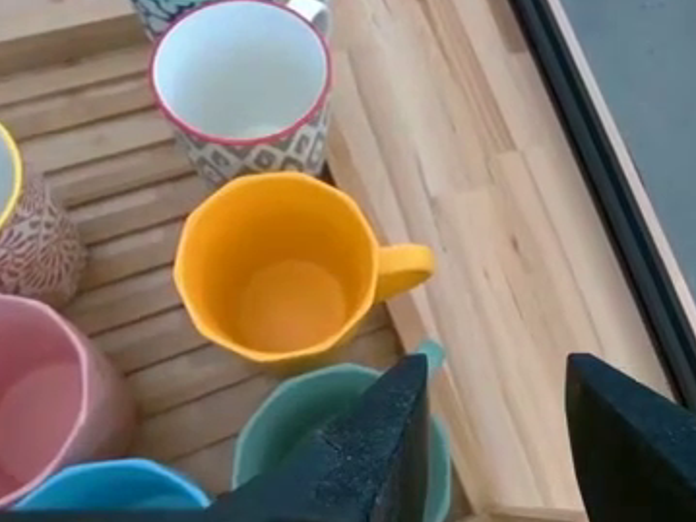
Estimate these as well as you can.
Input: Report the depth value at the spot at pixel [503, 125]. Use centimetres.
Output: 43.3 centimetres
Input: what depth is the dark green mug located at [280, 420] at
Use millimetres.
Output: 279 millimetres
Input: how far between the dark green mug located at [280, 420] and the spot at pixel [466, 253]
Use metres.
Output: 0.176 metres
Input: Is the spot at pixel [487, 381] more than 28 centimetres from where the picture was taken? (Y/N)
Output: Y
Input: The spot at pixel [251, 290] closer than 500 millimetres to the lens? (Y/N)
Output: Y
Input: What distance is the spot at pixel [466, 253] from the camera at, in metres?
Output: 0.399 metres
